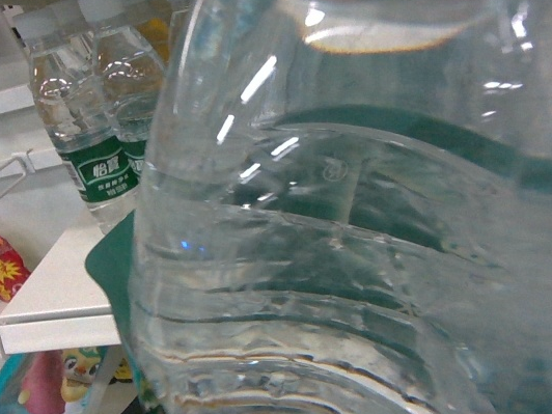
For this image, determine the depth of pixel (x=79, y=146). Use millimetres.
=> Depth: 360 mm.
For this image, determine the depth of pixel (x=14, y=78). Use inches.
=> Pixel (x=14, y=78) sits about 23.7 in away.
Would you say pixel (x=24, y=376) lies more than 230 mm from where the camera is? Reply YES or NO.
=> YES.
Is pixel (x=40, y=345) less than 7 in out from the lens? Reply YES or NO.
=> NO.
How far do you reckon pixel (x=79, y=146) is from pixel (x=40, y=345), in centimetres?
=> My estimate is 18.7 cm.
